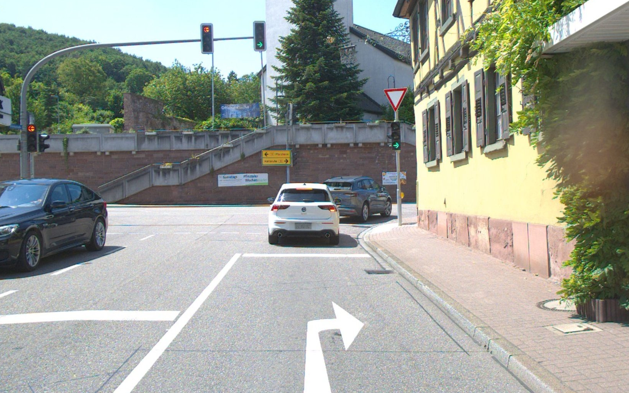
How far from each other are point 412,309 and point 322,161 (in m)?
36.6

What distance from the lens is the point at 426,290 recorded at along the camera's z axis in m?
8.68

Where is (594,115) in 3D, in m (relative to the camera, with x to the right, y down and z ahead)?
(2.79, -0.77, 6.11)

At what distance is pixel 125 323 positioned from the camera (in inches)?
260

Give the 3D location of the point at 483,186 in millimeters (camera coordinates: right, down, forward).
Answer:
(3237, -183, 11813)

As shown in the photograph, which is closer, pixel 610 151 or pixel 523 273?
pixel 610 151

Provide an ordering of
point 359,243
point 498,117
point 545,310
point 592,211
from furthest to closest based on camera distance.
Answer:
point 359,243 > point 498,117 > point 545,310 > point 592,211

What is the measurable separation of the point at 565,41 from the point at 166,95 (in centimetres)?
6091

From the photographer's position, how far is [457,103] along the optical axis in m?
13.8

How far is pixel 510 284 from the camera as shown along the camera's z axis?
8.19 meters

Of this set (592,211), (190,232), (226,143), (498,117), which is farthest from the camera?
(226,143)

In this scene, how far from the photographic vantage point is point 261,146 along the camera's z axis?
43568mm

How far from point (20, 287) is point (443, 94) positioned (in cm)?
1000

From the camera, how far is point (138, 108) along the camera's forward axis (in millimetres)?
52547

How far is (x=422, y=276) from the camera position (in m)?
9.43

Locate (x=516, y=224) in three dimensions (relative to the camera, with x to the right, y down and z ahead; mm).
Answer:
(3250, 426, 9892)

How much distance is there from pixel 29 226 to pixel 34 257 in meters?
0.53

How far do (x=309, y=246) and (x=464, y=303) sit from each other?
752 cm

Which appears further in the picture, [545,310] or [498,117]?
[498,117]

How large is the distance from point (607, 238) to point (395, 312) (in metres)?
2.55

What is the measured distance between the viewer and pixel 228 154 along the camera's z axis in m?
43.5

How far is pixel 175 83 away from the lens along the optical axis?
61.9 metres

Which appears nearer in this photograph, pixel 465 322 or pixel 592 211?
pixel 592 211
